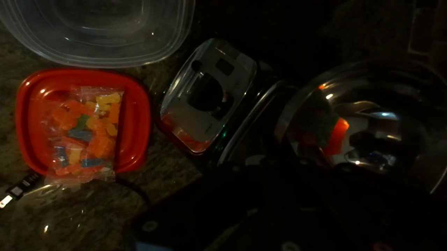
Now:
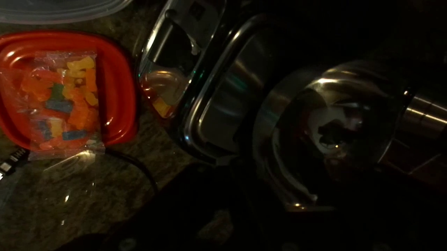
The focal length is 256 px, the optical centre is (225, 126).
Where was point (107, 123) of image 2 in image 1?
[120, 152]
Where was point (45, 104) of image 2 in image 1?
[67, 132]
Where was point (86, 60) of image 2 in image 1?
[113, 95]
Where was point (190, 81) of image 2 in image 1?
[224, 124]
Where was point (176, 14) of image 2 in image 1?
[201, 65]
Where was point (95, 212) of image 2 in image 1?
[89, 240]
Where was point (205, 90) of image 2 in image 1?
[238, 133]
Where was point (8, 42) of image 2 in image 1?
[47, 76]
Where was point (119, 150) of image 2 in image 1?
[124, 178]
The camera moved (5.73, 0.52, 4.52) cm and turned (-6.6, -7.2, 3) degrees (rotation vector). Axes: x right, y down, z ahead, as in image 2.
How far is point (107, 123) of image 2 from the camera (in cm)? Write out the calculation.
Match in image 1: (120, 152)
Lens distortion: small
Corrected for the turn = (120, 152) rotated by (6.6, 7.2, -3) degrees = (157, 126)
Shift in x = 157 - 107 = 50 px
Pixels from centre = 157 - 225 = -68 px
Depth = (focal length * move right - pixels from centre * move ahead) / shift = (256 * 5.73 - (-68) * 4.52) / 50 = (1466.88 - (-307.36)) / 50 = 1774.24 / 50 = 35.5 cm
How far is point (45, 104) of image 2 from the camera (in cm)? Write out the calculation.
Match in image 1: (67, 132)
Lens distortion: small
Corrected for the turn = (67, 132) rotated by (6.6, 7.2, -3) degrees = (108, 110)
Shift in x = 108 - 45 = 63 px
Pixels from centre = 108 - 225 = -117 px
Depth = (focal length * move right - pixels from centre * move ahead) / shift = (256 * 5.73 - (-117) * 4.52) / 63 = (1466.88 - (-528.84)) / 63 = 1995.72 / 63 = 31.7 cm
